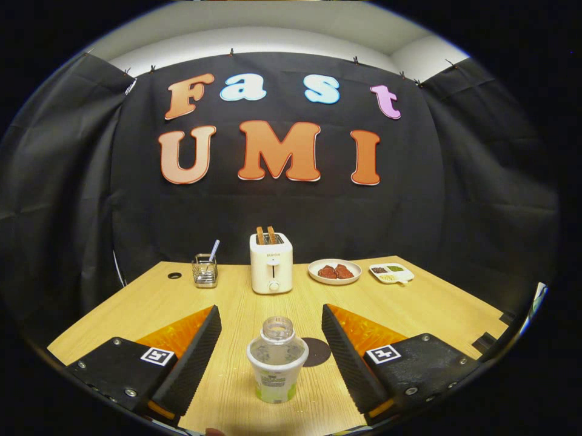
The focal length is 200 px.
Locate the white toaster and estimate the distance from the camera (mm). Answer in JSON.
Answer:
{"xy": [272, 263], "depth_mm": 523}

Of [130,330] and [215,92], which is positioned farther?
[215,92]

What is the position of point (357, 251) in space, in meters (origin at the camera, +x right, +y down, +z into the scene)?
(0.323, 0.177, 0.903)

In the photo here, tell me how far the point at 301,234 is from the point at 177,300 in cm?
56.9

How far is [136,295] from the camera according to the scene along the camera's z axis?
1.327ft

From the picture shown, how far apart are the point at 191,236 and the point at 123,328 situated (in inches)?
22.60

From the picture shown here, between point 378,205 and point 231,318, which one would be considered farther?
point 378,205

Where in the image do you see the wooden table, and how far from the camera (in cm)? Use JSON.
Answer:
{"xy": [424, 302], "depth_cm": 43.1}

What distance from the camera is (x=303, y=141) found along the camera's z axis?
80.3 centimetres

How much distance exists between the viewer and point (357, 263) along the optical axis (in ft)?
2.555

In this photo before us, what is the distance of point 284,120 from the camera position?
2.573 feet

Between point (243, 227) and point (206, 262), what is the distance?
268 millimetres

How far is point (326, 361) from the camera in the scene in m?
0.263

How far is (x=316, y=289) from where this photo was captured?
1.858 ft

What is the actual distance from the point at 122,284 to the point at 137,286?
45.9 centimetres

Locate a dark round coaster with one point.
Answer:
[320,351]

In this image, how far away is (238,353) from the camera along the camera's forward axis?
280 millimetres

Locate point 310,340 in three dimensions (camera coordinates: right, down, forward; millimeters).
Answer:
(46, 285, 331)

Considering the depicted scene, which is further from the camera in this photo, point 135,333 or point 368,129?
point 368,129

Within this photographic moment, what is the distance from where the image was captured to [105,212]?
0.630 m
